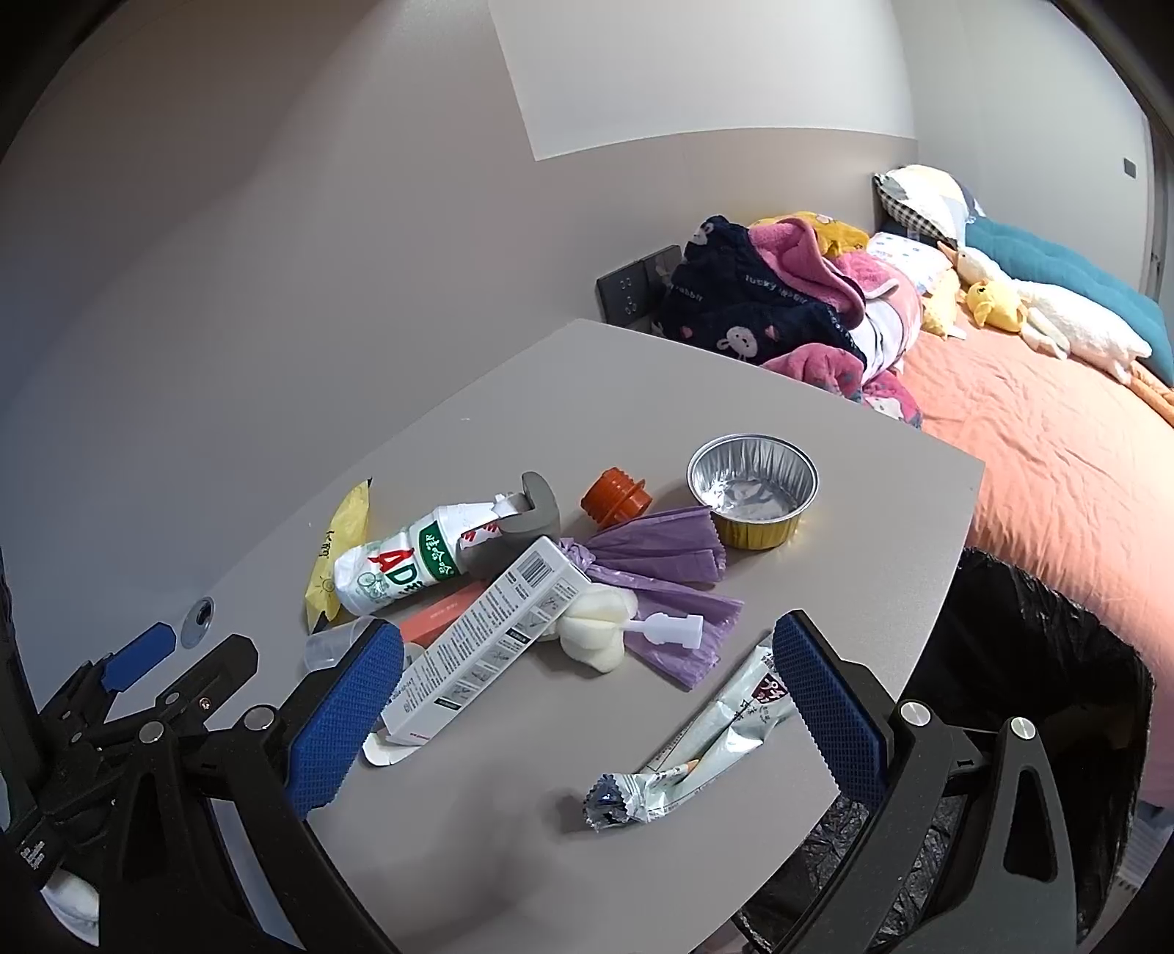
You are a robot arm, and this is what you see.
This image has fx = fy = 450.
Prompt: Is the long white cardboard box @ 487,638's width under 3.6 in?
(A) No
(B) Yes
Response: (B) Yes

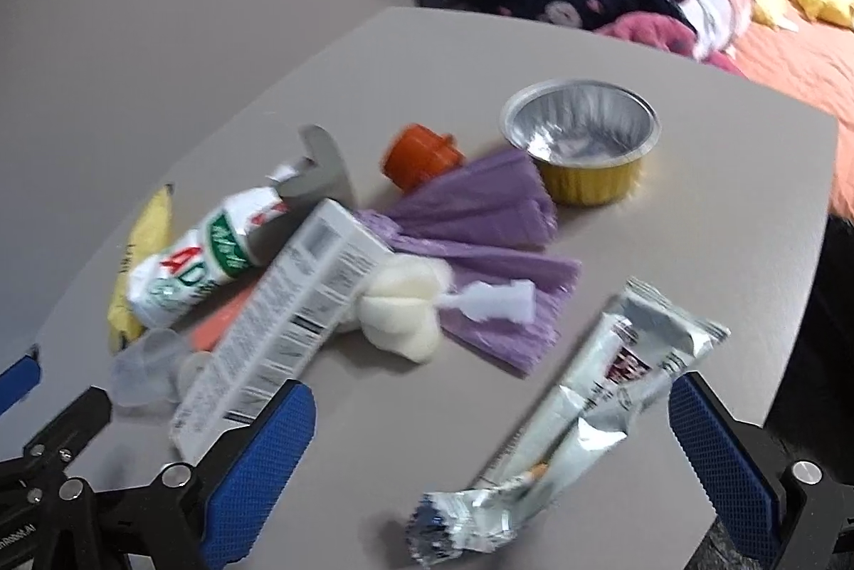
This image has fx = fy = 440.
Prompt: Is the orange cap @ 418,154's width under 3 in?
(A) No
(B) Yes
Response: (B) Yes

